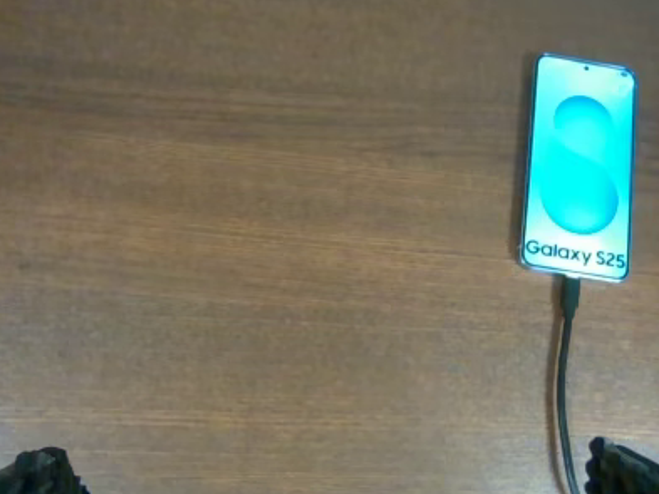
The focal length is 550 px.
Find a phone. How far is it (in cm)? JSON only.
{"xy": [581, 148], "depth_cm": 34.7}
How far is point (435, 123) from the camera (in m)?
0.345
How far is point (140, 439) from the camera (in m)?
0.293
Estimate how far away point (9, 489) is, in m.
0.079
